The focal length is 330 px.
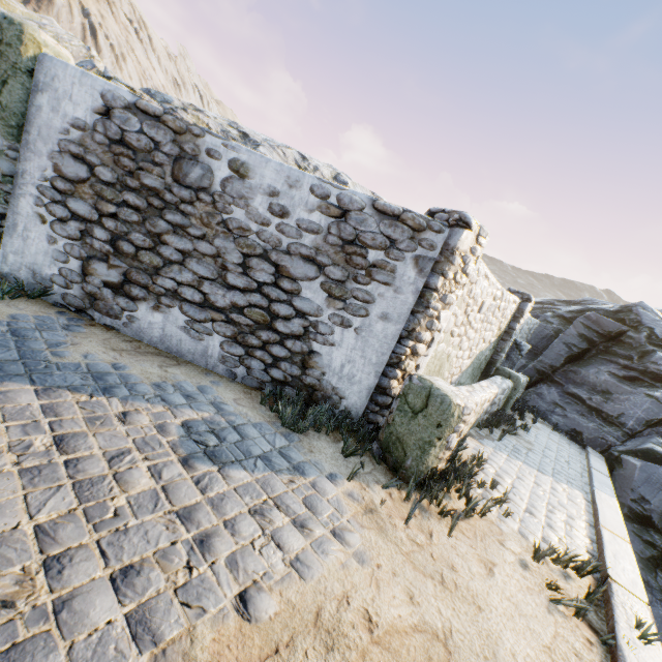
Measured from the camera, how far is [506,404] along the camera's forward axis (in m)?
8.66

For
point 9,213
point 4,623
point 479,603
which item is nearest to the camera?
point 4,623

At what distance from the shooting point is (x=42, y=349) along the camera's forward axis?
359 centimetres

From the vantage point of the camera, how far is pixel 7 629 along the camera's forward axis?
4.96 ft

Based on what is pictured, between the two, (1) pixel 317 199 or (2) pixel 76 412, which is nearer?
(2) pixel 76 412

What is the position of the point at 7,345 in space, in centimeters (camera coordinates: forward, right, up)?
(340, -332, -15)

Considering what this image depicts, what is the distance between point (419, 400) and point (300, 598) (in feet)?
7.80

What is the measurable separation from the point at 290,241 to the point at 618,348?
1166cm

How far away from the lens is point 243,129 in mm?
15281

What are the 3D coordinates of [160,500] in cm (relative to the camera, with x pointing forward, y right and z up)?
(244, -126, -125)

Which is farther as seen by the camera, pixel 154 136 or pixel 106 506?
pixel 154 136

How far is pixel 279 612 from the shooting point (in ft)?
6.70

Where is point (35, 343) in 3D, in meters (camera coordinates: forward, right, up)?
(3.62, -3.23, -0.14)

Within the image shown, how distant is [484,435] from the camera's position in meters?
6.78

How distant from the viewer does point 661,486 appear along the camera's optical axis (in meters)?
7.31

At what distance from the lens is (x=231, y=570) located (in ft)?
7.11

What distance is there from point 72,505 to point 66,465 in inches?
14.8

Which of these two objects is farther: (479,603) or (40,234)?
(40,234)

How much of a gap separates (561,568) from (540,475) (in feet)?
8.75

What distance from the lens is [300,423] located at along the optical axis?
3.91 metres

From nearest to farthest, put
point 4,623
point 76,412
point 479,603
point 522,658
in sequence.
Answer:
point 4,623 → point 522,658 → point 479,603 → point 76,412

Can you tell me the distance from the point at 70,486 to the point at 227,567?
120 cm

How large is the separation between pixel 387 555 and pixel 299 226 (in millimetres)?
3655
